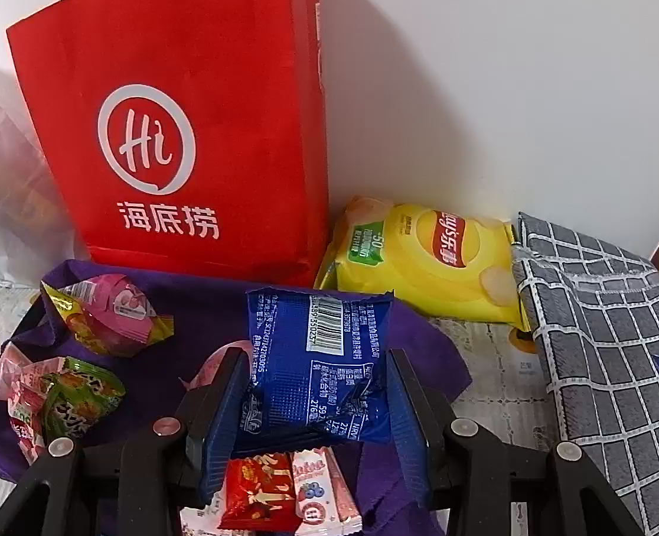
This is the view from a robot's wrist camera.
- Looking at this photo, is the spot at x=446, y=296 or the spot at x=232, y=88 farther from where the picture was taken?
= spot at x=446, y=296
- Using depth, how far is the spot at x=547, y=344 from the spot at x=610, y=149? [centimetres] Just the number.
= 22.6
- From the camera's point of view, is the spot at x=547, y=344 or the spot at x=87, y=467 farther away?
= spot at x=547, y=344
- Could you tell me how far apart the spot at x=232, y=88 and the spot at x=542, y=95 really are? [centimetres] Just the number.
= 26.2
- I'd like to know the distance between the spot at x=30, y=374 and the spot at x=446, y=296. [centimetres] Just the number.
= 32.9
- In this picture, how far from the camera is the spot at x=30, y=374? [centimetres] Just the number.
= 19.2
